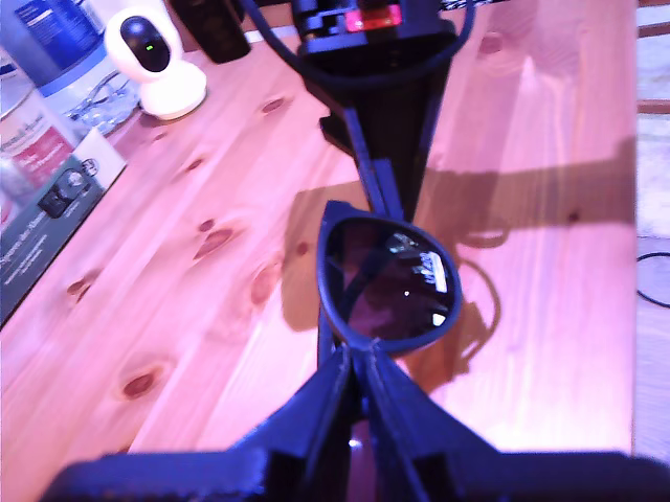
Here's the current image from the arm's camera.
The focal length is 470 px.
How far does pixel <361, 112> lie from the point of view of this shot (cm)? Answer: The distance from the camera to pixel <361, 112> is 20.1 centimeters.
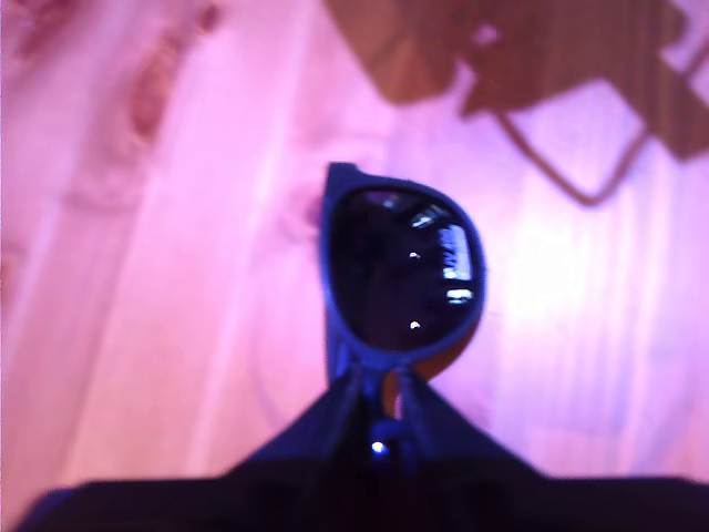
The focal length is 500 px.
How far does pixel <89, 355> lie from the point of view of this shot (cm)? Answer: The distance from the camera to pixel <89, 355> is 18.5 centimeters.
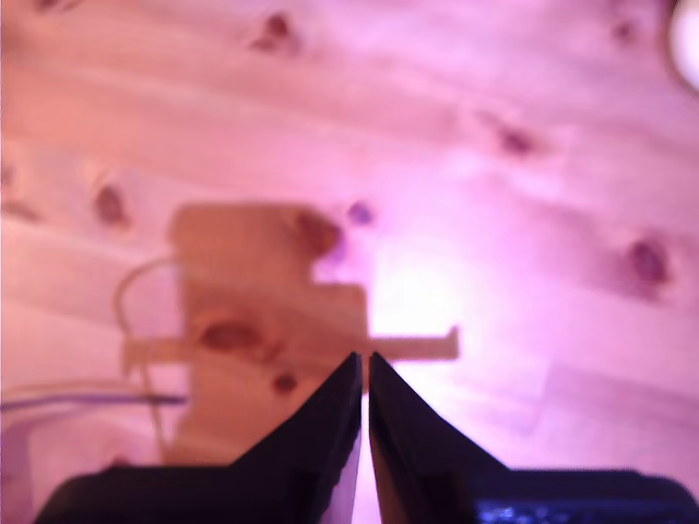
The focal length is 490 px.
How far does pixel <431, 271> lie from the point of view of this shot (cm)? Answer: The distance from the camera to pixel <431, 271> is 30.3 centimeters.
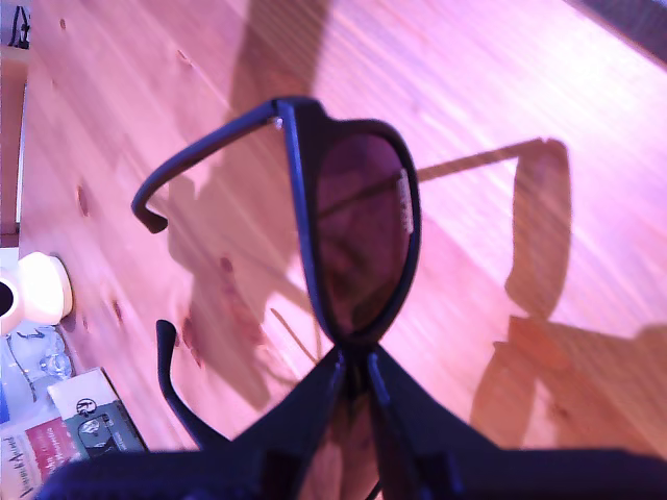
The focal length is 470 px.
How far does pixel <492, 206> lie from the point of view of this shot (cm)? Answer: The distance from the camera to pixel <492, 206> is 17.8 centimeters.
